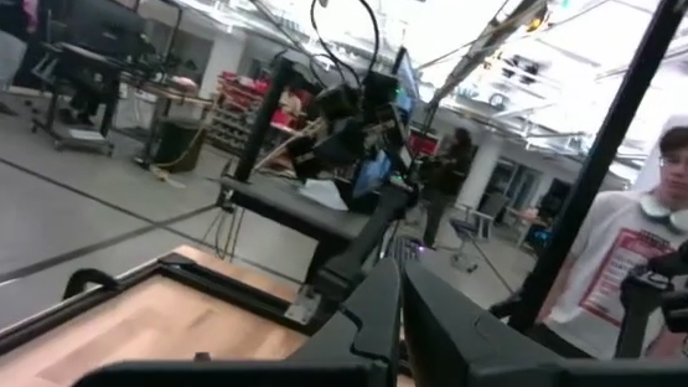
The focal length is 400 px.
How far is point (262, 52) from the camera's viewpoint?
4.522 meters

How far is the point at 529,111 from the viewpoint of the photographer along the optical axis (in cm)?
420.4

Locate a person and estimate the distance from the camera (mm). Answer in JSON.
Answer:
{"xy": [658, 230], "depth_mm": 880}

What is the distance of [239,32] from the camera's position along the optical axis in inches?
174.88

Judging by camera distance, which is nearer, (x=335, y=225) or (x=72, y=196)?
(x=335, y=225)

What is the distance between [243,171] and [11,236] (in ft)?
6.372

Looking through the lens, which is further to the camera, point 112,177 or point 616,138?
point 112,177

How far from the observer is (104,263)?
7.584 feet

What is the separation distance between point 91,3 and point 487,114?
397.7 cm

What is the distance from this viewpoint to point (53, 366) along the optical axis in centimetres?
53.3

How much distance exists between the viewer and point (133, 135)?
434.5 cm

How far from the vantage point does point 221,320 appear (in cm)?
72.2

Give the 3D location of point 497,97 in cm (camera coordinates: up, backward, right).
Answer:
(104.2, -430.6, 167.2)

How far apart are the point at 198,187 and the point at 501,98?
3.257 metres

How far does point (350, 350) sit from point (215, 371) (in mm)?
29

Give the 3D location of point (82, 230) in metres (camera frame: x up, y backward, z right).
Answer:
(-0.233, -2.589, -1.647)

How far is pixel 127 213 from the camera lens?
117.23 inches
